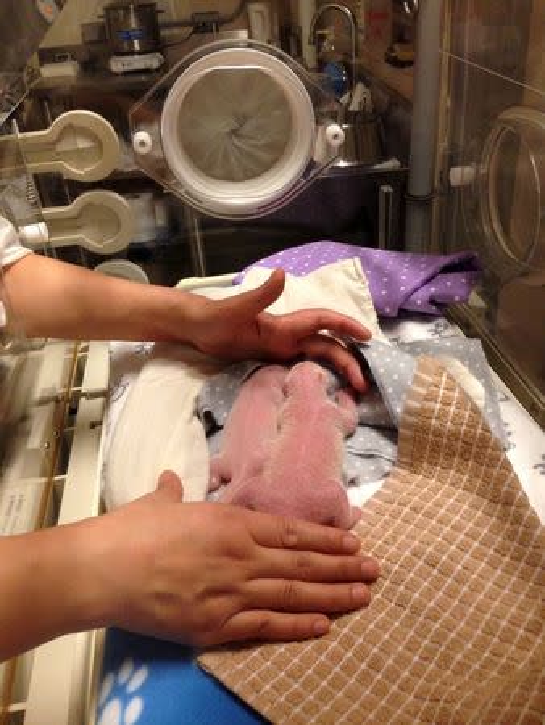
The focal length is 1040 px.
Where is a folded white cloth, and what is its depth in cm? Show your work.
Location: (181, 379)
Endpoints: (104, 485), (355, 260)
Span in the image = √((355 − 104)² + (485 − 260)²) = 337 px
Real span ≈ 26.2 cm
Depth = focal length × real span ÷ span in the image = 1040 × 26.2 ÷ 337 = 80.9 cm
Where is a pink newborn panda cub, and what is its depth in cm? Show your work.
Location: (303, 455)
Endpoints: (291, 514), (323, 369)
Span in the image = √((323 − 291)² + (514 − 369)²) = 148 px
Real span ≈ 10.2 cm
Depth = focal length × real span ÷ span in the image = 1040 × 10.2 ÷ 148 = 71.7 cm
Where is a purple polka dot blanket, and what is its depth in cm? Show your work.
Location: (389, 273)
Endpoints: (241, 273), (473, 285)
Span in the image = √((473 − 241)² + (285 − 273)²) = 232 px
Real span ≈ 21.1 cm
Depth = focal length × real span ÷ span in the image = 1040 × 21.1 ÷ 232 = 94.6 cm
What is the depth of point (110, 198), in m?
1.056
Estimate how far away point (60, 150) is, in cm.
102.4
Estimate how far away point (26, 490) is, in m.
0.760
